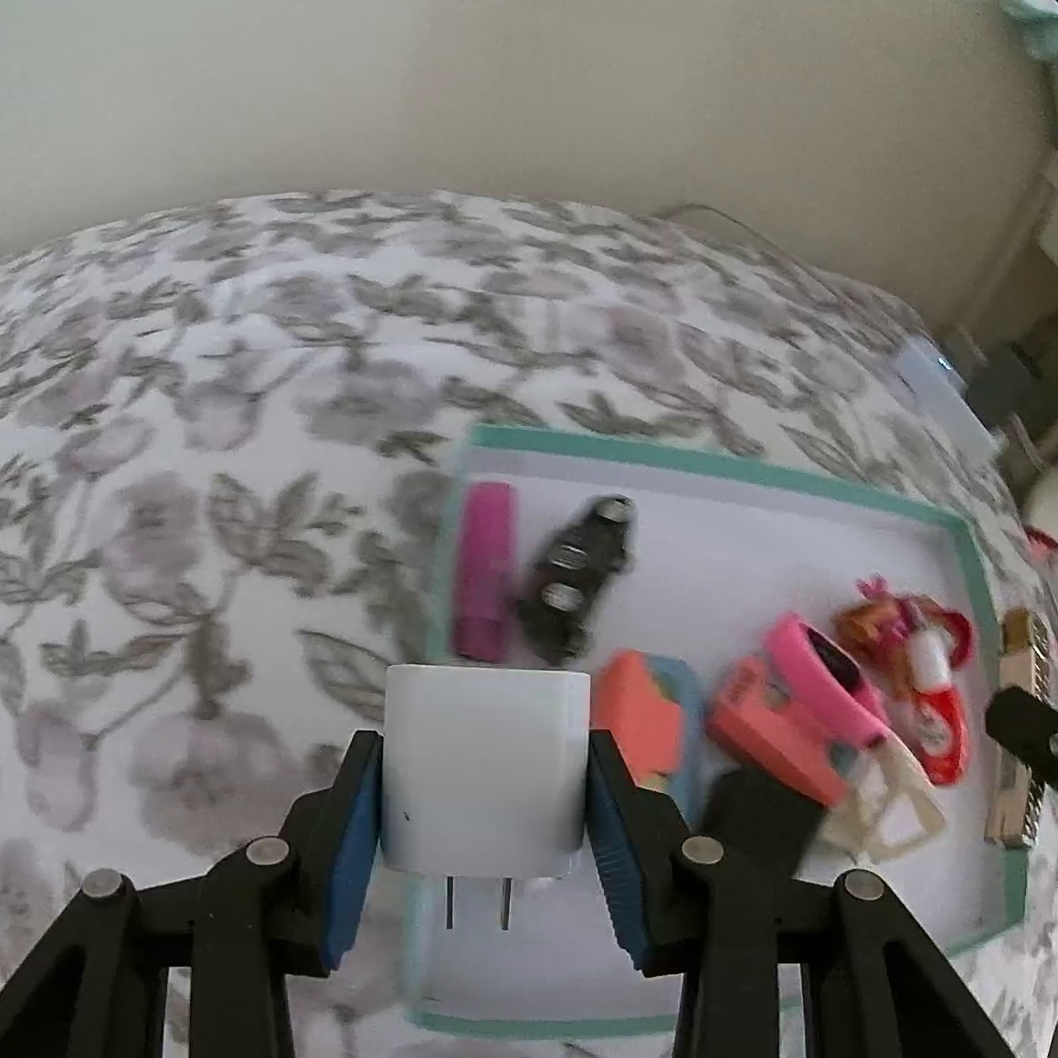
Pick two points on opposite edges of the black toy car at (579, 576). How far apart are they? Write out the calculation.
True span ≈ 3.1 cm
Opposite edges: (536, 555), (606, 590)
Span in pixels = √((606 - 536)² + (590 - 555)²) = 78 px
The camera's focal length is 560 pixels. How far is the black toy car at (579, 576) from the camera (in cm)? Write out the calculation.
Distance from the camera = focal length · true span / span in pixels = 560 · 3.1 / 78 = 22.3 cm
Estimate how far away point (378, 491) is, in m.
0.257
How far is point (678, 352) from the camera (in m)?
0.311
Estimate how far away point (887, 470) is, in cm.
28.8
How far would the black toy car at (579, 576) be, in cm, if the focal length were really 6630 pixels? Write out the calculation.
Distance from the camera = focal length · true span / span in pixels = 6630 · 3.1 / 78 = 263.5 cm
